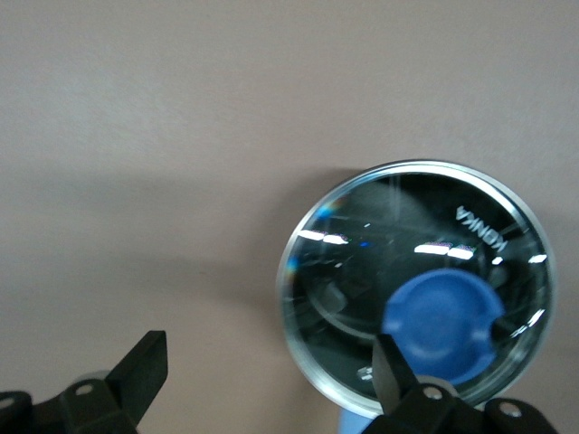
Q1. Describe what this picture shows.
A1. Black gripper fingers are at the bottom of the view, with the right one by a round glass lid that has a shiny metal rim and a blue knob, against a plain beige surface.

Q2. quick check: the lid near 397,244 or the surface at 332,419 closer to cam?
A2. the lid near 397,244

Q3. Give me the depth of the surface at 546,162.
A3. 28.6cm

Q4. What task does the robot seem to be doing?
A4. Handling a glass lid

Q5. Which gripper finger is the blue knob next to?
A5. The blue knob is next to the right gripper finger.

